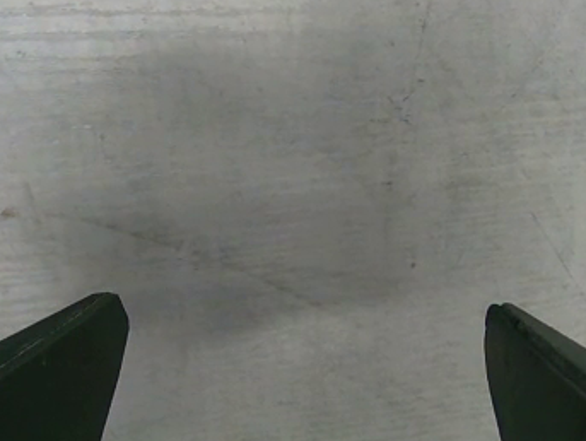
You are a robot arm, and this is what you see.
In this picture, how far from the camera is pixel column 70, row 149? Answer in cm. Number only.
17.9
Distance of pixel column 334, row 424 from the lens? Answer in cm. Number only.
20.9
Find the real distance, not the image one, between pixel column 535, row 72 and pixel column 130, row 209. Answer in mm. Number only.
122
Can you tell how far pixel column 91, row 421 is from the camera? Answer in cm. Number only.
13.3
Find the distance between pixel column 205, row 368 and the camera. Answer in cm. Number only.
19.9
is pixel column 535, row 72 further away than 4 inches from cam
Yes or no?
yes
